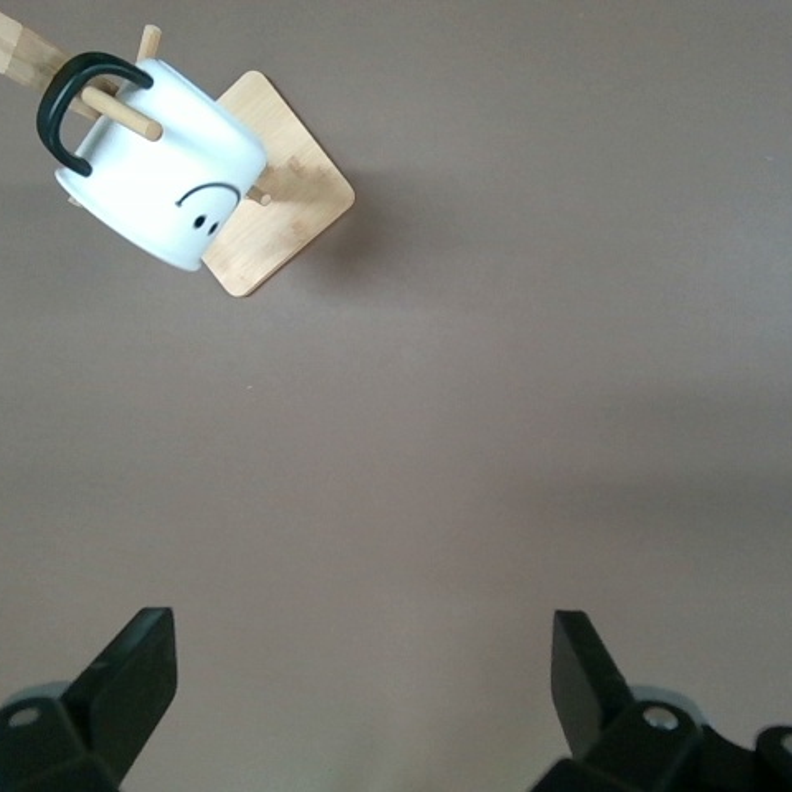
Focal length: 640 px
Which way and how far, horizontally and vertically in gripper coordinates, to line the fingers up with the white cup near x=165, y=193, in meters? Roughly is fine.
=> 0.12 meters left and 0.16 meters up
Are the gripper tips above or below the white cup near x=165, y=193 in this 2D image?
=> below
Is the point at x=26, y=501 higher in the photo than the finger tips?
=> yes
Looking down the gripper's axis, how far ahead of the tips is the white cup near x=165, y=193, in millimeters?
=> 195 millimeters
